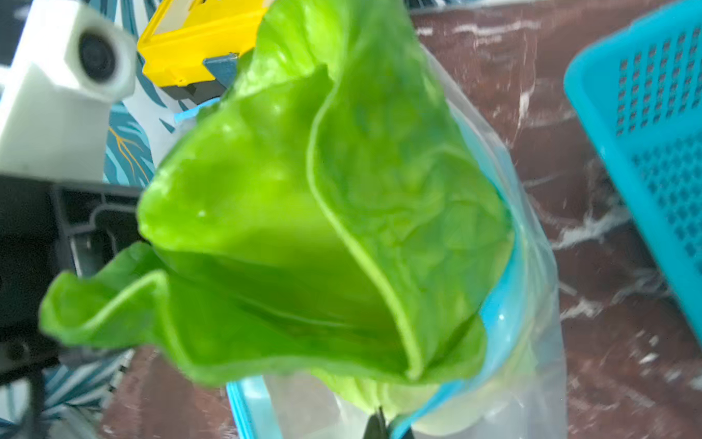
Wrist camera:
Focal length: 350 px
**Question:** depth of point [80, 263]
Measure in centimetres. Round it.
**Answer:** Close to 14cm.

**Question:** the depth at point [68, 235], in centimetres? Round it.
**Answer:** Approximately 14cm.

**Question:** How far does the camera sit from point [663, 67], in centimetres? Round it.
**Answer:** The depth is 28cm.

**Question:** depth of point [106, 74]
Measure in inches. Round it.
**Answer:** Estimated at 7in.

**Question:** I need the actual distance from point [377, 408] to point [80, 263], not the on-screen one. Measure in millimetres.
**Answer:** About 122mm apart.

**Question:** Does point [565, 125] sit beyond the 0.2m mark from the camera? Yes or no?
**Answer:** yes

